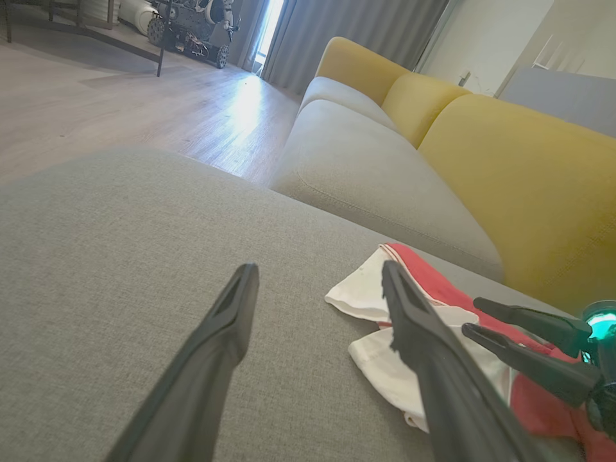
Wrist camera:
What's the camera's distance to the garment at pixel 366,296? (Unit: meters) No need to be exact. approximately 0.28 meters
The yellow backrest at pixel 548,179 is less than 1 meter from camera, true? yes
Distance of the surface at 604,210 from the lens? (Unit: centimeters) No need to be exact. approximately 59 centimeters
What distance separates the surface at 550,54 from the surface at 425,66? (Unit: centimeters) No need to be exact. approximately 161 centimeters
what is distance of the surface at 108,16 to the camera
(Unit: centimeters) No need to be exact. approximately 250 centimeters
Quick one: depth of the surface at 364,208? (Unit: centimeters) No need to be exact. approximately 63 centimeters
